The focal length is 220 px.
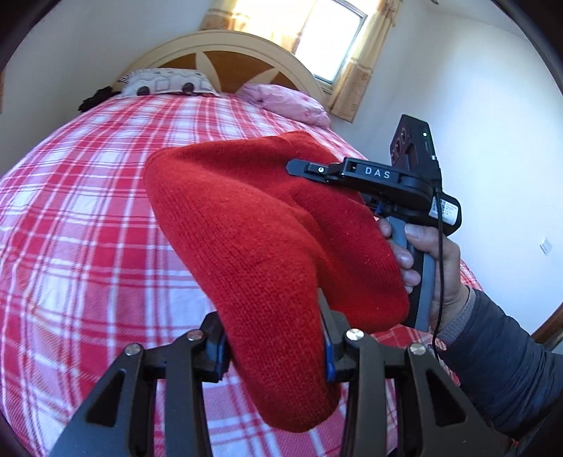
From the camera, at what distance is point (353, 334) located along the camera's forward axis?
7.8 centimetres

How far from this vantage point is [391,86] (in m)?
1.566

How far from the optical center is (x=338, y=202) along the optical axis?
0.172 metres

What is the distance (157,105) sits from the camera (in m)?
0.705

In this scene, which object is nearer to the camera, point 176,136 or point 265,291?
point 265,291

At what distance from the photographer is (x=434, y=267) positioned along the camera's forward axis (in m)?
0.157

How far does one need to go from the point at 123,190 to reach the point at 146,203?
0.059 meters

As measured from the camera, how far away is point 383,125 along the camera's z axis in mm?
1863

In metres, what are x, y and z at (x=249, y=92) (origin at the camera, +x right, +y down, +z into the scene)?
(-0.174, -1.007, 1.211)

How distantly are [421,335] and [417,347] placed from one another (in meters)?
0.276

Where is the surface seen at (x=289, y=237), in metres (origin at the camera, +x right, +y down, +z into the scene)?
(0.008, -0.001, 0.111)

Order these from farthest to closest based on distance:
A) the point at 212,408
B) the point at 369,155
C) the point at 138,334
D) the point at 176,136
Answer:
the point at 369,155 > the point at 176,136 > the point at 138,334 > the point at 212,408

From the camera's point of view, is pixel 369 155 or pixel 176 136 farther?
pixel 369 155

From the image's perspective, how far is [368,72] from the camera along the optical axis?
1375mm

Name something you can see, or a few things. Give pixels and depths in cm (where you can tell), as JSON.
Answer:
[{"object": "red-and-white checked bed", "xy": [88, 218]}, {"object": "red knitted garment", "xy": [260, 239], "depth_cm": 10.3}, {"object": "arched headboard", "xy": [225, 46]}, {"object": "pink pillow", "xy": [285, 105], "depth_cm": 113.7}]

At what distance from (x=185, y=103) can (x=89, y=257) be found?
94.1cm

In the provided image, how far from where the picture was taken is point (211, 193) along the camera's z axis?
116 mm

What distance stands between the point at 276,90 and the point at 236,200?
55.23 inches
